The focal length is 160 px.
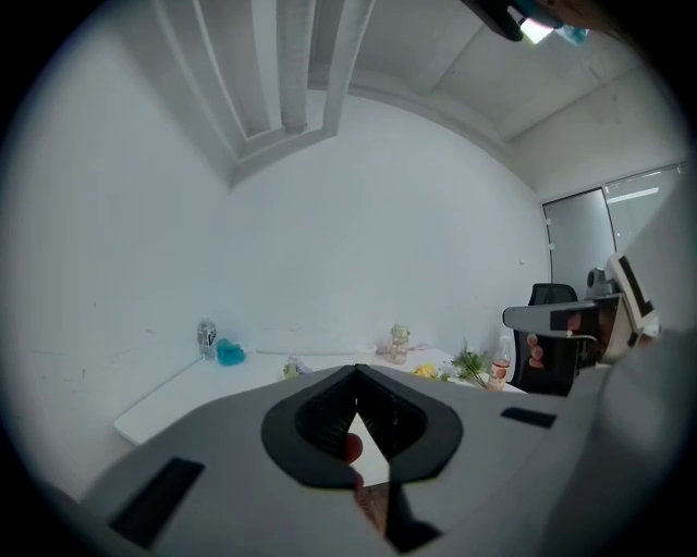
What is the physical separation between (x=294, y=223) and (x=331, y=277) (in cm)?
32.2

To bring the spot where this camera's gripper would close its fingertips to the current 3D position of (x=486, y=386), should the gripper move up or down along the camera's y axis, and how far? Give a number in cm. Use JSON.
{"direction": "down", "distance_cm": 32.9}

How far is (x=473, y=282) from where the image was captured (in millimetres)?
970

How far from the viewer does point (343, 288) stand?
2.597 ft

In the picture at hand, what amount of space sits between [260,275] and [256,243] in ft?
0.522

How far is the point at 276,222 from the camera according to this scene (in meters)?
0.731

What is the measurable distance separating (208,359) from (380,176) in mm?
1247

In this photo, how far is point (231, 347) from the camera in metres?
0.603

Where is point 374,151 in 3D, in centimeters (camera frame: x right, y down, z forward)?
(13.6, -78.4, 84.1)

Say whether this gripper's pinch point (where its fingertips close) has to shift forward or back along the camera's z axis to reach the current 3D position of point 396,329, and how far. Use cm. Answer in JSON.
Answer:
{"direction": "forward", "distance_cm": 59.5}

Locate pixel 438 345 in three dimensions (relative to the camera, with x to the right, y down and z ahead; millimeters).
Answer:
(531, 398, 902)

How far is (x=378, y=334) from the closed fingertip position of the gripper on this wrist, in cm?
76.1

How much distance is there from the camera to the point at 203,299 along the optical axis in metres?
0.569

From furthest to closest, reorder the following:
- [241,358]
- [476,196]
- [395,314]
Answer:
[476,196] > [395,314] > [241,358]

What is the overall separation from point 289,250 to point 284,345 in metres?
0.455

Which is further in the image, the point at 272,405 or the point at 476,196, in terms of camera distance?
the point at 476,196

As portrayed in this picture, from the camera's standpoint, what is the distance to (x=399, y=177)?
86.9 centimetres

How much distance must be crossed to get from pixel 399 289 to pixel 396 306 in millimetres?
88

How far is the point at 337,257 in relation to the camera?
78.7 cm

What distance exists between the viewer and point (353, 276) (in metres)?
0.802

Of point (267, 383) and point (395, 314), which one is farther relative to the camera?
point (395, 314)

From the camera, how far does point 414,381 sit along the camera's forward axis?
0.080 m

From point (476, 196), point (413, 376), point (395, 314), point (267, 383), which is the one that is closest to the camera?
point (413, 376)

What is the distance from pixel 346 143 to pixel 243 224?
750 mm

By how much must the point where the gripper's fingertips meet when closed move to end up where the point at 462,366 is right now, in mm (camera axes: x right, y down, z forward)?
(426, 283, 421)

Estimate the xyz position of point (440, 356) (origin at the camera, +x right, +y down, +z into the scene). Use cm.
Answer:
(46.8, 40.0, 76.1)

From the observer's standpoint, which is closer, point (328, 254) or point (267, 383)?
point (267, 383)
